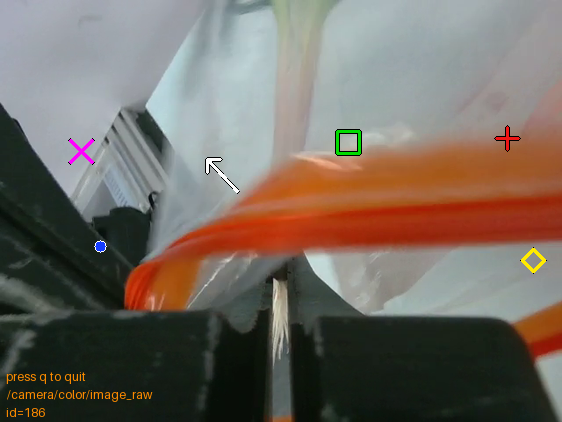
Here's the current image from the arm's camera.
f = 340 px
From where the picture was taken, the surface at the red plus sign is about 31.3 cm away.
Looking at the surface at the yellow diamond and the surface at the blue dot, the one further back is the surface at the yellow diamond.
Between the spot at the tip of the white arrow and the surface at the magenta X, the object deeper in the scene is the surface at the magenta X.
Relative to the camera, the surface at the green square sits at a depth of 40.0 cm.
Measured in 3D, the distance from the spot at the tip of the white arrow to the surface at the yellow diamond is 42.1 cm.
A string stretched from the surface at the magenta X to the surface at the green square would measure 53.9 cm.
